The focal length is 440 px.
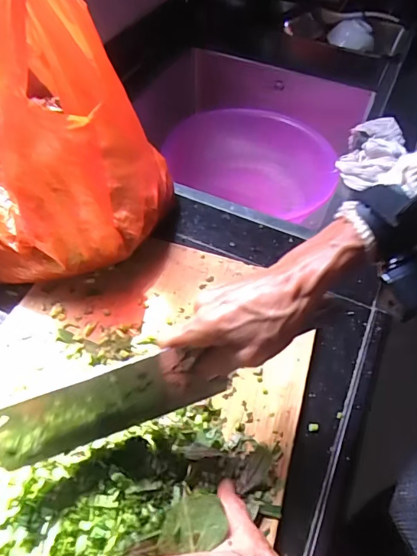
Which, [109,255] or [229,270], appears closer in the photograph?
[109,255]

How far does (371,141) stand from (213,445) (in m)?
0.532

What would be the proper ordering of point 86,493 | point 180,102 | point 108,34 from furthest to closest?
point 180,102
point 108,34
point 86,493

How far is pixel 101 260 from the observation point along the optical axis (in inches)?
19.15

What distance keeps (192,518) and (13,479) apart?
14.9 cm

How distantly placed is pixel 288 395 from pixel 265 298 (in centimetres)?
18.8

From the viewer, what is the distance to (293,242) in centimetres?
59.5

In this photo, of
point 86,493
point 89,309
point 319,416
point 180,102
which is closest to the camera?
point 86,493

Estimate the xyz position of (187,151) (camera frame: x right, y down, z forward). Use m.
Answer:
(-0.047, -0.292, 0.992)

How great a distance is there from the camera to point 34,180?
392mm

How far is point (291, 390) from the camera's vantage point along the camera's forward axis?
0.458 meters

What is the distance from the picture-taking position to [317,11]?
1024 millimetres

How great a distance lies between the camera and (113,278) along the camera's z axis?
0.530m

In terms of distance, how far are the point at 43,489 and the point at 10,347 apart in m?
0.171

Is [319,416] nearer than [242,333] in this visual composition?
No

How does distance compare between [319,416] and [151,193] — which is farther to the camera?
[151,193]

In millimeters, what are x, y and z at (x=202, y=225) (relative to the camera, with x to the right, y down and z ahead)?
(-9, -75, 615)

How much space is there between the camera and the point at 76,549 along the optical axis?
1.115 feet

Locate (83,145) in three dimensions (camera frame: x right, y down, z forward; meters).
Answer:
(-0.115, -0.122, 0.397)

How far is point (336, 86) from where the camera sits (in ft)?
2.999

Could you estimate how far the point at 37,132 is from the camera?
35.1cm

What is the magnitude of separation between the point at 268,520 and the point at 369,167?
0.502 metres

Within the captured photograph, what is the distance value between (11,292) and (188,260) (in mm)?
215
